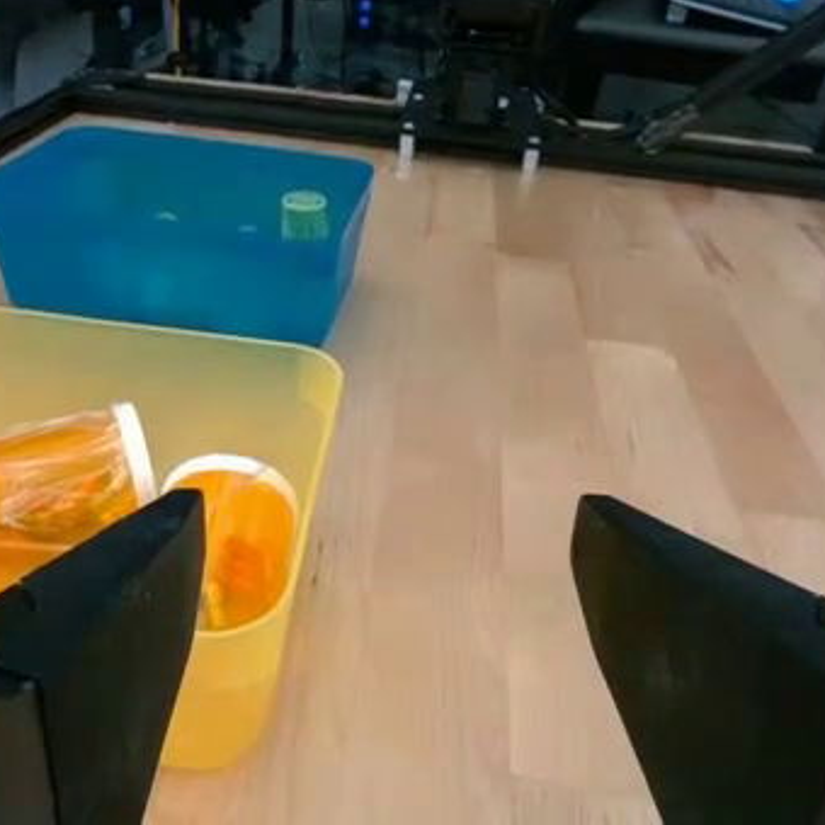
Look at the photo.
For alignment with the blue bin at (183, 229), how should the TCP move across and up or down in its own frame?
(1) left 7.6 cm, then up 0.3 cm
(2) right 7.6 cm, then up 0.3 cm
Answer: 1
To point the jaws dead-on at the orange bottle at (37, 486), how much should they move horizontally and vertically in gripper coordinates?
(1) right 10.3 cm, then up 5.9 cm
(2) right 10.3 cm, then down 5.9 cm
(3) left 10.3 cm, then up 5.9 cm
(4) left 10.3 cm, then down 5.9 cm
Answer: 4
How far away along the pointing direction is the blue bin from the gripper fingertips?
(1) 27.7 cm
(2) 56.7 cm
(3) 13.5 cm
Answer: 1
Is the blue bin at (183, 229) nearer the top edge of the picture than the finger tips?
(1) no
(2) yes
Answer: 2
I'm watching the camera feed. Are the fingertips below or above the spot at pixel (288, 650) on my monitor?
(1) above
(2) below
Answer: 1
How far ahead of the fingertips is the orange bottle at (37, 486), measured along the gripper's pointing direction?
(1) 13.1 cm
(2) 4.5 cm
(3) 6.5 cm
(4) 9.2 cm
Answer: 1
